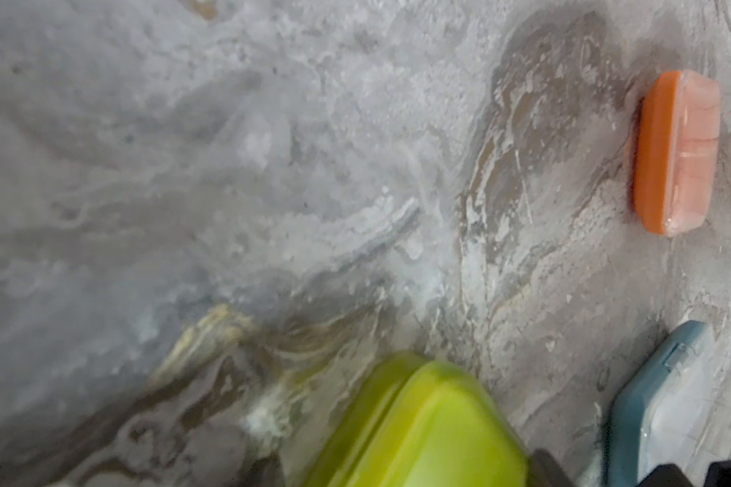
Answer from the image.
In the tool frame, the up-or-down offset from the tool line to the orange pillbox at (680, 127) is 1.8 centimeters up.
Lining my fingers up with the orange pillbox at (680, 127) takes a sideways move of 11.9 centimeters to the right.
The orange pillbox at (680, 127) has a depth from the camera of 21.0 centimeters.
